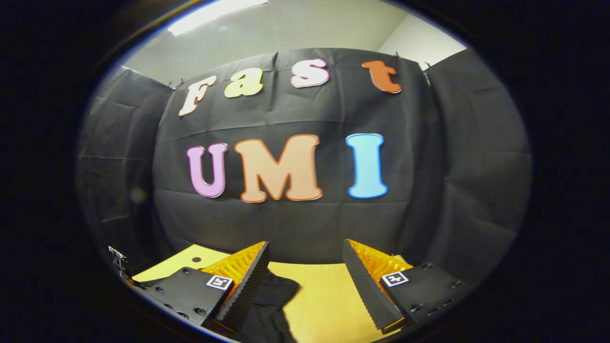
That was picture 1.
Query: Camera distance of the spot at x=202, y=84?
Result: Approximately 633 mm.
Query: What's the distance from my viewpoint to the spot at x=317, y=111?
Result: Approximately 611 mm.
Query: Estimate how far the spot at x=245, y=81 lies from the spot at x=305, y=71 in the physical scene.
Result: Approximately 320 mm.
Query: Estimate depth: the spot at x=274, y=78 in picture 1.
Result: Approximately 614 mm.
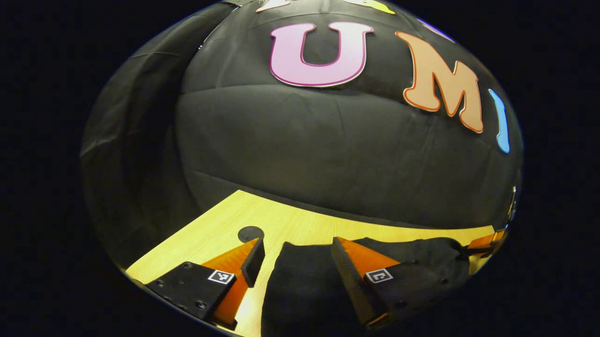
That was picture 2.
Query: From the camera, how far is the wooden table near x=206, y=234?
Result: Approximately 203 mm.
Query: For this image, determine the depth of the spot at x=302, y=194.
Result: Approximately 366 mm.
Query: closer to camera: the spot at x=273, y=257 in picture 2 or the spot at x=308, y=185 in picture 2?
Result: The spot at x=273, y=257 in picture 2.
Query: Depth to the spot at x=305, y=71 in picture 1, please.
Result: Approximately 596 mm.
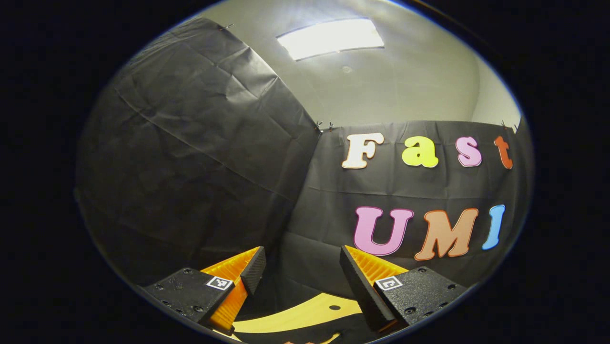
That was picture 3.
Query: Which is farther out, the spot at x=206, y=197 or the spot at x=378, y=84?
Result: The spot at x=378, y=84.
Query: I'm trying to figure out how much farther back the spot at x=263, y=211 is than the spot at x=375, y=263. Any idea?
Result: Approximately 619 mm.
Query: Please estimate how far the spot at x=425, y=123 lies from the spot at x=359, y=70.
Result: Approximately 1634 mm.
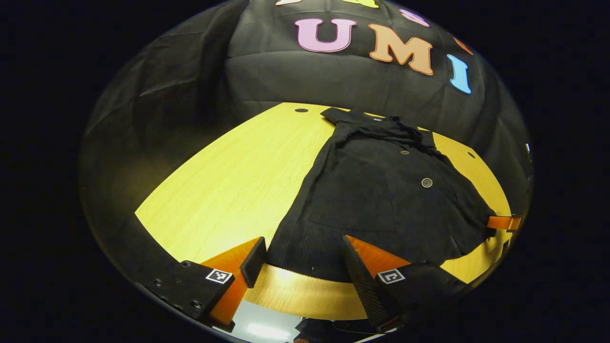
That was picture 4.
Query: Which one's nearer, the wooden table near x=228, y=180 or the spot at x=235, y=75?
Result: The wooden table near x=228, y=180.
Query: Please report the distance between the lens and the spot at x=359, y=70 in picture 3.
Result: Approximately 1650 mm.
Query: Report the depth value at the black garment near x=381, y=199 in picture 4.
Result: Approximately 186 mm.
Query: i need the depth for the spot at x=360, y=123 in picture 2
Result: Approximately 283 mm.
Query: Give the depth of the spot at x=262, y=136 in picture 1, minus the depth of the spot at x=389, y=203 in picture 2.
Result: 324 mm.
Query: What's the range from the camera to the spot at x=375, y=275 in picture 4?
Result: Approximately 65 mm.
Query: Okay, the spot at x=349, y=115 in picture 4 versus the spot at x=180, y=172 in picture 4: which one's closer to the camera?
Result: The spot at x=180, y=172 in picture 4.
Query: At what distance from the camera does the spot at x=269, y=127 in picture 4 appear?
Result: Approximately 389 mm.
